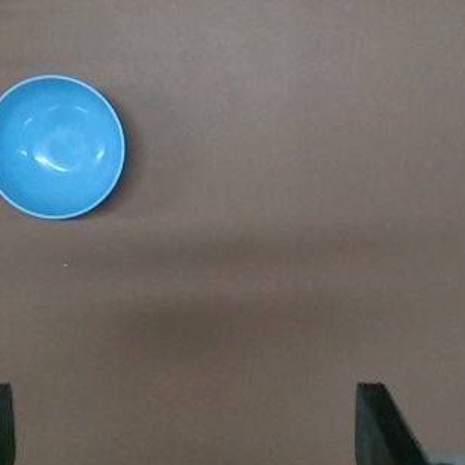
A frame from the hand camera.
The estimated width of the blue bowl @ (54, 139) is 13.5 centimeters.
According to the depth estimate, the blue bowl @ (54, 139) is 57.7 centimeters from the camera.
